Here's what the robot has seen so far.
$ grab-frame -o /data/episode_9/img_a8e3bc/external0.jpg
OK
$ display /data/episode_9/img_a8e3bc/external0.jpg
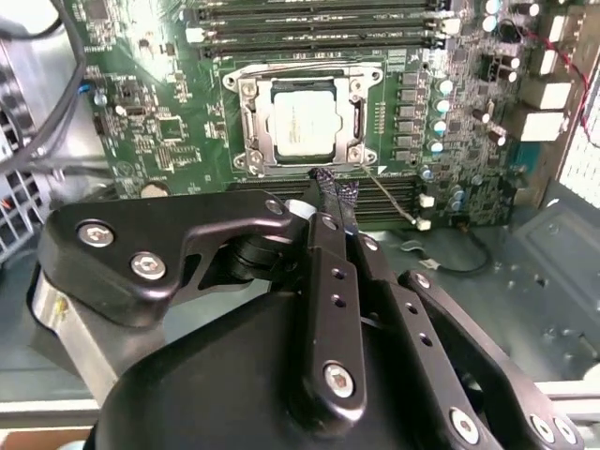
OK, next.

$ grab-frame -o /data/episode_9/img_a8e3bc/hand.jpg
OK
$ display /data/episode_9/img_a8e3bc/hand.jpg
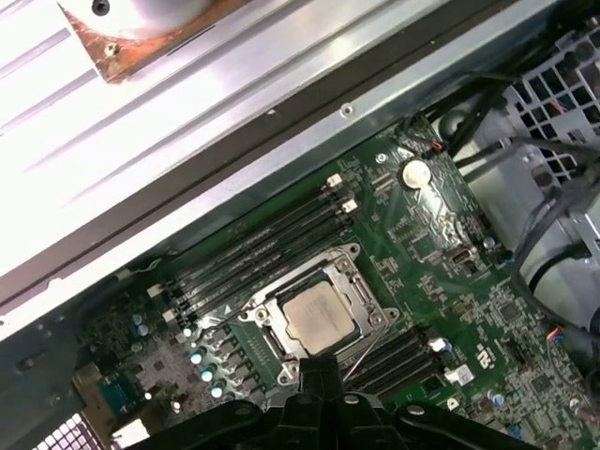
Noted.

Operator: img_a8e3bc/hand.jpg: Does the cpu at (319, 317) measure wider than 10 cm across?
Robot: No.
